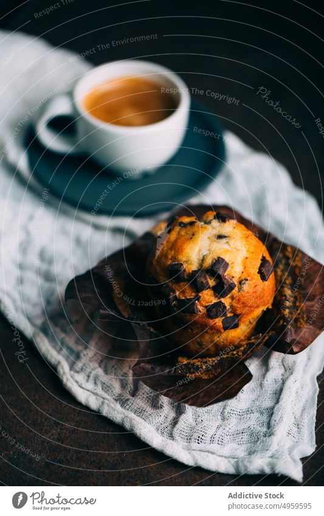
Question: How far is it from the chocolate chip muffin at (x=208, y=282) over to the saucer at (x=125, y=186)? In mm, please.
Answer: 104mm.

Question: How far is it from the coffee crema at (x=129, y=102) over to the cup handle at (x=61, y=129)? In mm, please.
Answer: 46mm.

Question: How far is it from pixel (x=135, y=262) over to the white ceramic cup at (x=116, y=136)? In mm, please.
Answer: 76mm.

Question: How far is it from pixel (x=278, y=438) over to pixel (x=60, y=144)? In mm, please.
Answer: 213mm.

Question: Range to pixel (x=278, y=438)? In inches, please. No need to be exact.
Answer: 15in.

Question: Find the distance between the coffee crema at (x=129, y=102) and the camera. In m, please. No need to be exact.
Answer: 0.47m.

